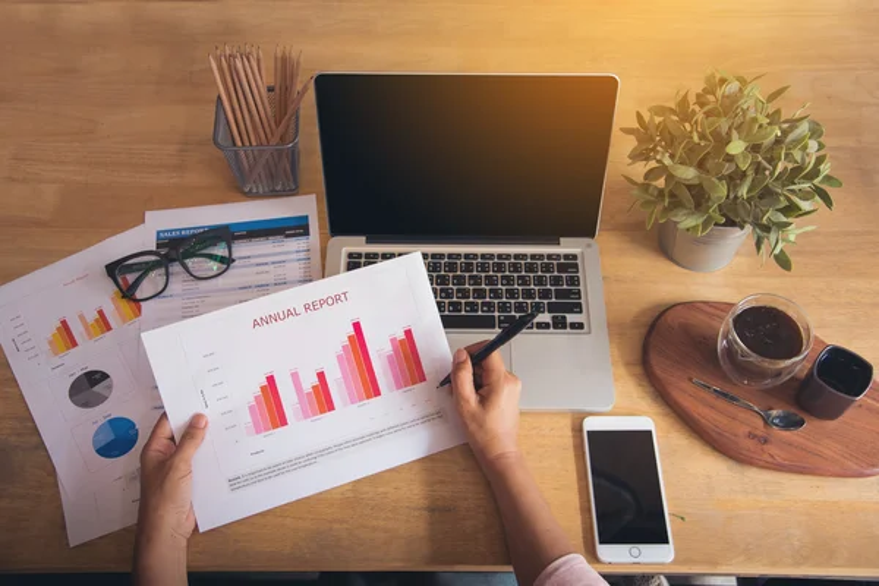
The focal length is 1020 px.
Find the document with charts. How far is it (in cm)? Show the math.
Pixel: (309, 388)
Endpoints: (177, 435), (444, 339)
Size in pixels = sqrt((444 - 177)^2 + (435 - 339)^2) = 284 px
Physical size: about 28.0 cm
Distance from the camera = focal length * physical size / size in pixels = 1020 * 28.0 / 284 = 100.6 cm
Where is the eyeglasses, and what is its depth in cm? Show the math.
Pixel: (157, 264)
Endpoints: (113, 282), (230, 245)
Size in pixels = sqrt((230 - 113)^2 + (282 - 245)^2) = 123 px
Physical size: about 13.3 cm
Distance from the camera = focal length * physical size / size in pixels = 1020 * 13.3 / 123 = 110.3 cm
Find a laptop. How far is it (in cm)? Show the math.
Pixel: (482, 208)
Endpoints: (371, 73), (611, 405)
Size in pixels = sqrt((611 - 371)^2 + (405 - 73)^2) = 410 px
Physical size: about 42.2 cm
Distance from the camera = focal length * physical size / size in pixels = 1020 * 42.2 / 410 = 105.0 cm
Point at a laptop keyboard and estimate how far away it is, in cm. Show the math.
Pixel: (498, 287)
Endpoints: (343, 264), (583, 299)
Size in pixels = sqrt((583 - 343)^2 + (299 - 264)^2) = 243 px
Physical size: about 25.5 cm
Distance from the camera = focal length * physical size / size in pixels = 1020 * 25.5 / 243 = 107.0 cm
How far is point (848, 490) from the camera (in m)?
0.978
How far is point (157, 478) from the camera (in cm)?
96.3
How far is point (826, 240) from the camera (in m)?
1.107
